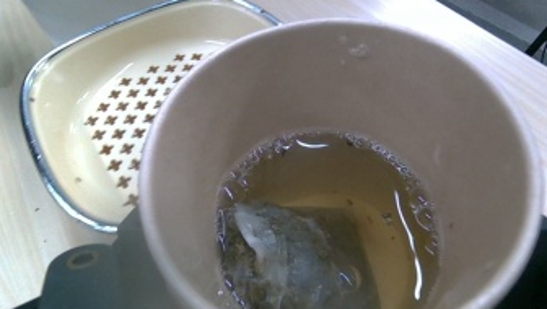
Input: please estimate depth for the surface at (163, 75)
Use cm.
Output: 22
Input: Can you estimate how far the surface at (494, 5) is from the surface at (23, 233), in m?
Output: 1.86
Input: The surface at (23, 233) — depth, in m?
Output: 0.28
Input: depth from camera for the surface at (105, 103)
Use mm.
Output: 214
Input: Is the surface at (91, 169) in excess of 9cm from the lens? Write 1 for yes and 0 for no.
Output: 1
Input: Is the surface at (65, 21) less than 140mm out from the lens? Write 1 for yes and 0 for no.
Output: 0
